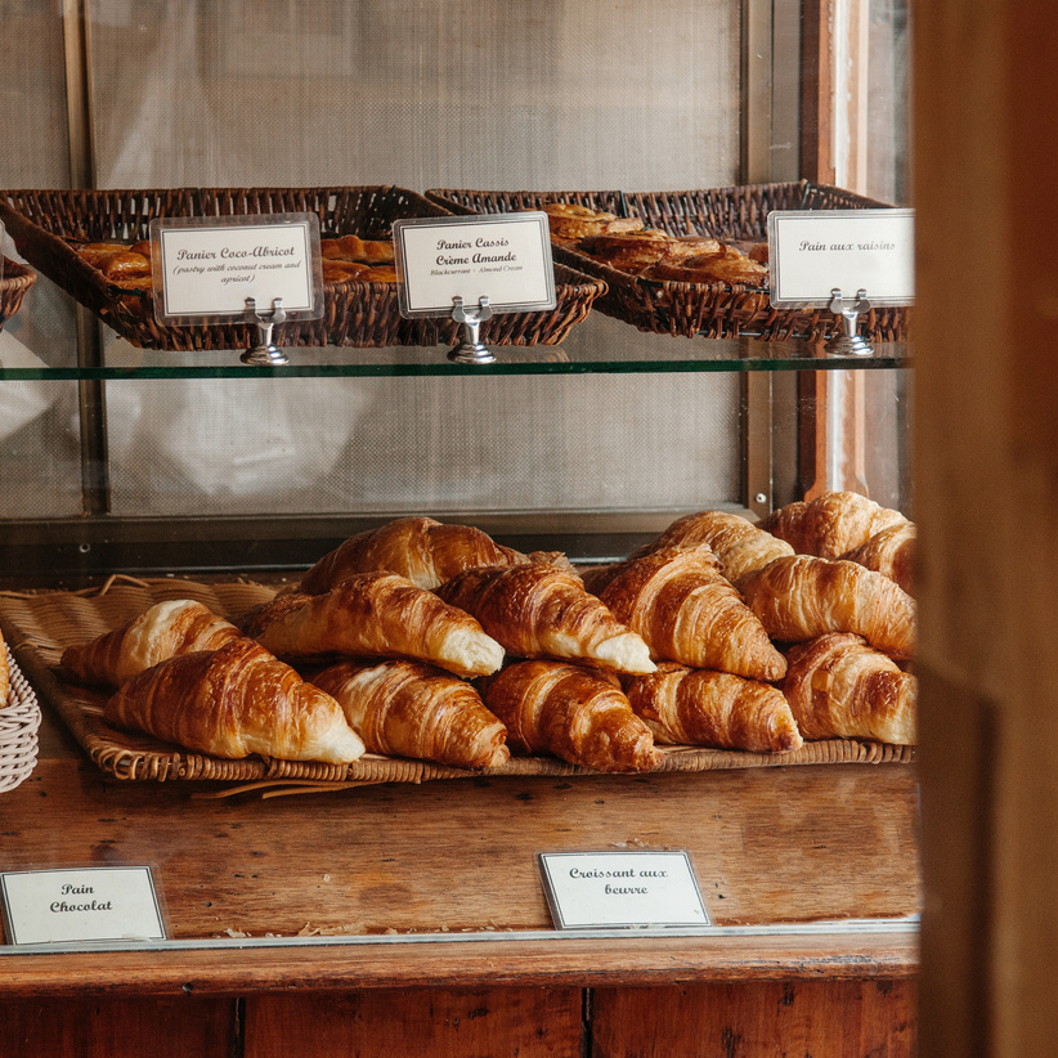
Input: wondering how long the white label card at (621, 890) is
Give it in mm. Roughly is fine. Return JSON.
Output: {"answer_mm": 83}
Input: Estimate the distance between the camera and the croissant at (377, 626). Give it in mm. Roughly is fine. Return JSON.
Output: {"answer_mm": 1113}
